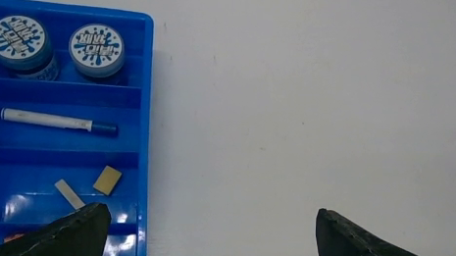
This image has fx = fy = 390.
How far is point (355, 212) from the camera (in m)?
0.543
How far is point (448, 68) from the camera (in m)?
0.651
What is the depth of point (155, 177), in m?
0.500
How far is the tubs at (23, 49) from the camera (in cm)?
44.8
